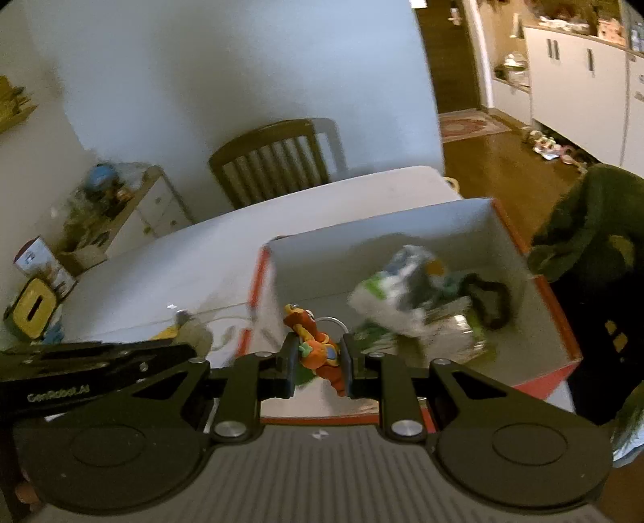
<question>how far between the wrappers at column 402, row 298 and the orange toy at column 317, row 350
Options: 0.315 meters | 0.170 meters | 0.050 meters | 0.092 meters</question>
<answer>0.170 meters</answer>
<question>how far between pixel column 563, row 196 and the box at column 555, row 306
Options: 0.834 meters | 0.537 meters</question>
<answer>0.537 meters</answer>
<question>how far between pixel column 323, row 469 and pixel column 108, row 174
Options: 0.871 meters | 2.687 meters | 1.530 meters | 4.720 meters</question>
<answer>1.530 meters</answer>
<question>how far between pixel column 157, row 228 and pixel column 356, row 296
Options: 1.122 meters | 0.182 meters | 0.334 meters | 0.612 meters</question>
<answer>1.122 meters</answer>
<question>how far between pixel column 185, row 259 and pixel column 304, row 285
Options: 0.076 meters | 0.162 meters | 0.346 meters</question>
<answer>0.346 meters</answer>
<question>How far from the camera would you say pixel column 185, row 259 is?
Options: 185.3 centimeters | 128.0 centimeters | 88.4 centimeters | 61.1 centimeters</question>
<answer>61.1 centimeters</answer>
